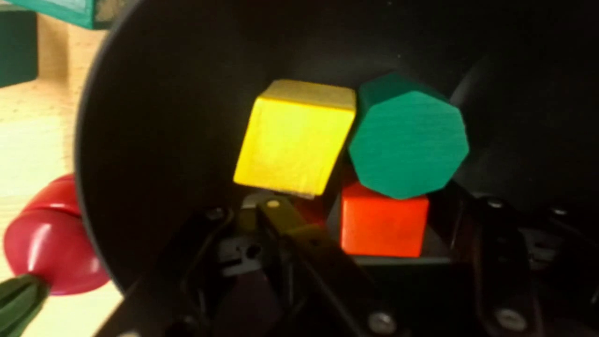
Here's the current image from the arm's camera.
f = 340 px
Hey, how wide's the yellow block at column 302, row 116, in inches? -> 1.3 in
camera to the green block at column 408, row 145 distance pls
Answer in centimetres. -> 11.9 cm
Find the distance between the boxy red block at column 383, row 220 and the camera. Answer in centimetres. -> 13.6 cm
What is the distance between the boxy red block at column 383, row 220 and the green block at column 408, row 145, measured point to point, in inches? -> 1.3 in
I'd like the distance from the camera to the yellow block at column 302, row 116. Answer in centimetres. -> 11.7 cm
